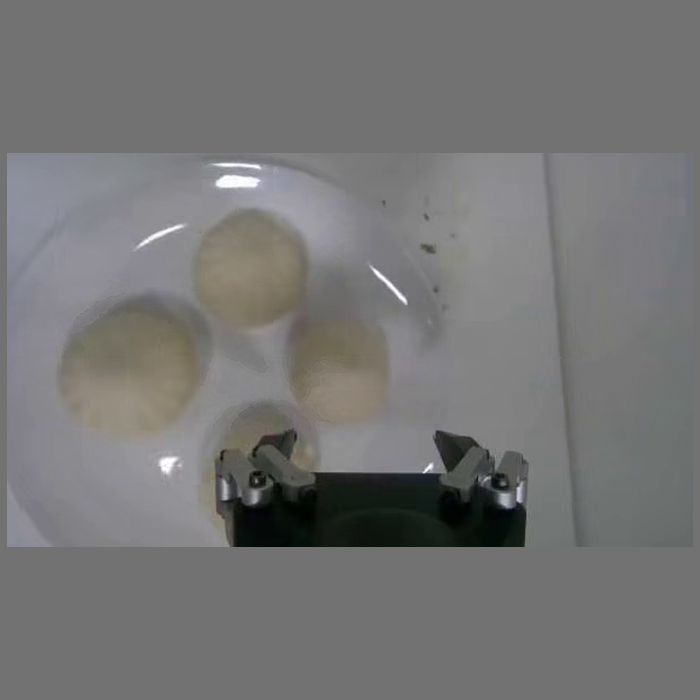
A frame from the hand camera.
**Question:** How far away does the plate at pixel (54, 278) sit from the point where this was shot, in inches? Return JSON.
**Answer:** {"result_in": 9.1}

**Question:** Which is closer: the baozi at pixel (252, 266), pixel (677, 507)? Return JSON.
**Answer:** {"result": "baozi at pixel (252, 266)"}

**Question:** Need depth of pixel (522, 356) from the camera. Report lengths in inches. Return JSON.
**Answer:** {"result_in": 13.6}

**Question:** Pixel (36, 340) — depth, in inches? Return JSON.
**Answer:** {"result_in": 9.0}

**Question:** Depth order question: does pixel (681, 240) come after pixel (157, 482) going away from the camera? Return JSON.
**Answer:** {"result": true}

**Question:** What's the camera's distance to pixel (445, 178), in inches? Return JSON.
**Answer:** {"result_in": 13.1}

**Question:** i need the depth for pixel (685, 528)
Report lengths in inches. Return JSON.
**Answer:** {"result_in": 15.2}

